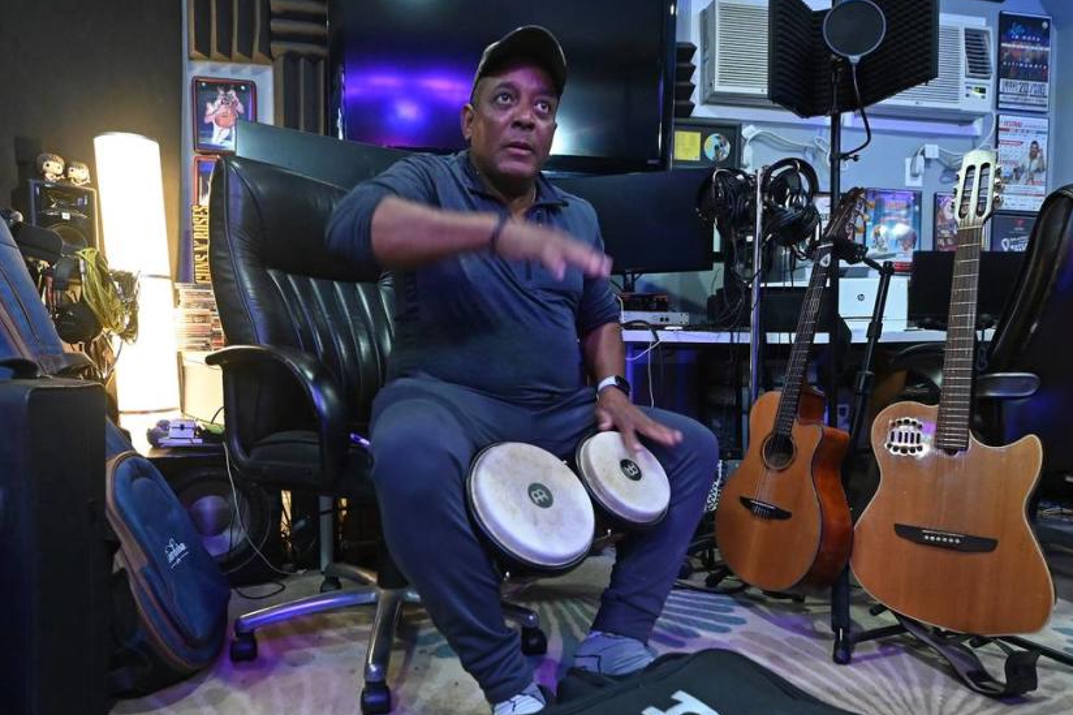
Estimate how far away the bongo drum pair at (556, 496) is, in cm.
115.2
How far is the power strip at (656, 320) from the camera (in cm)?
270.3
